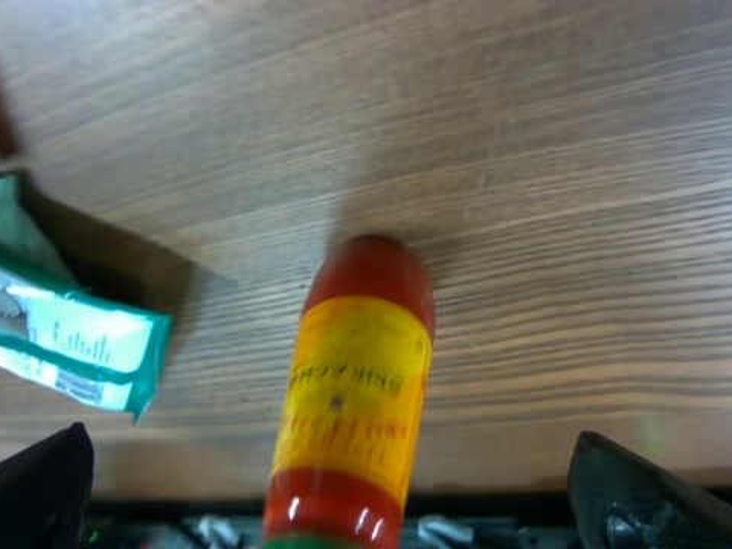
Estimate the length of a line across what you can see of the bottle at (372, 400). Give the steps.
Real size ≈ 5.0 cm
Edge pixels: (288, 385), (422, 409)
Apparent size = √((422 - 288)² + (409 - 385)²) = 136 px
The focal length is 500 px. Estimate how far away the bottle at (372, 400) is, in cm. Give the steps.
Depth = focal length × real size / apparent size = 500 × 5.0 / 136 = 18.4 cm
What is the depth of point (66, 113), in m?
0.230
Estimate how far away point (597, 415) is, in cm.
29.1
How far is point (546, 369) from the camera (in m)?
0.275
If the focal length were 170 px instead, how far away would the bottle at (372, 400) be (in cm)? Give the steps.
Depth = focal length × real size / apparent size = 170 × 5.0 / 136 = 6.2 cm
